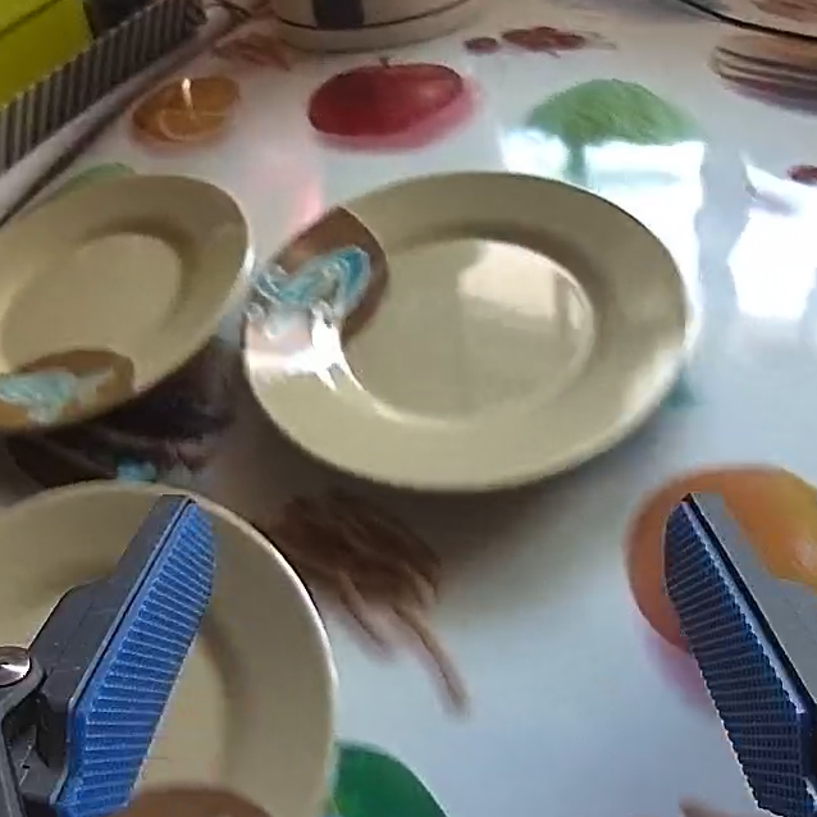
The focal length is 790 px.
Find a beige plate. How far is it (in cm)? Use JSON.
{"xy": [459, 332], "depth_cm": 26.3}
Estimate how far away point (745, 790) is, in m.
0.148
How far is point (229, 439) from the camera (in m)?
0.251
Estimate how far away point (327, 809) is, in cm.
15.9
